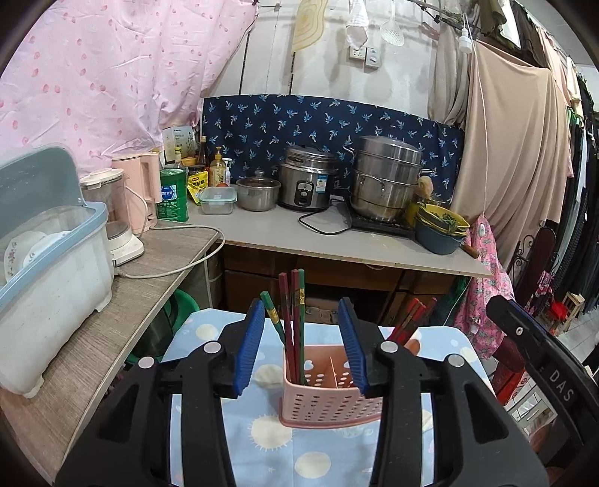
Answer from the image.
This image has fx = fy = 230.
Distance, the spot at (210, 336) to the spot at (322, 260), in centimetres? ~49.1 centimeters
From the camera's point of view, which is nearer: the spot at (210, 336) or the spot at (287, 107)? the spot at (210, 336)
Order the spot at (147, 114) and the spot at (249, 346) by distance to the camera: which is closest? the spot at (249, 346)
